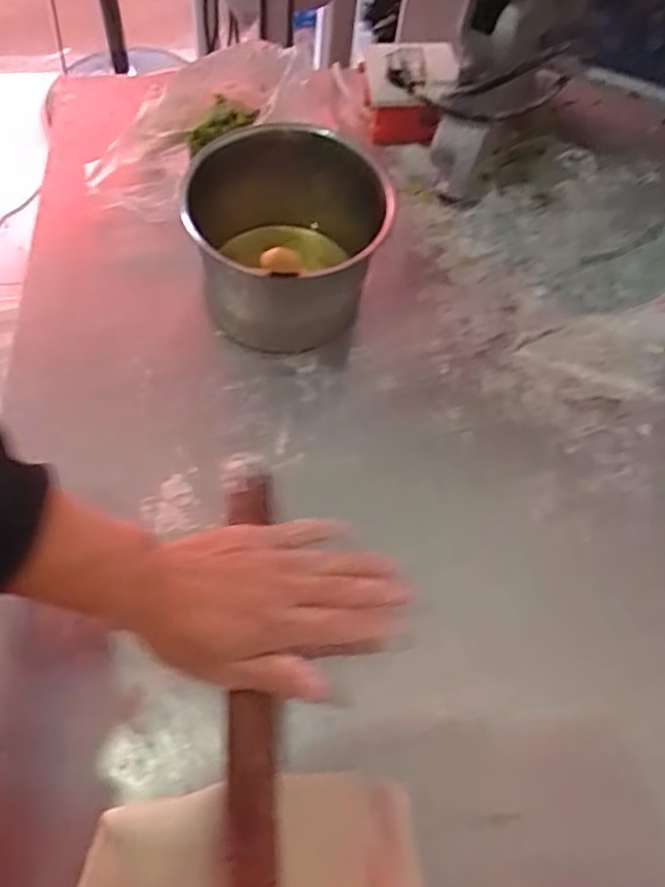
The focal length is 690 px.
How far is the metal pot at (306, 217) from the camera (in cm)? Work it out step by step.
Edges: (288, 123), (288, 355)
Actual span ≈ 18.5 cm
Span in the image = 355 - 123 = 232 px
Depth = focal length * actual span / span in the image = 690 * 18.5 / 232 = 55.0 cm
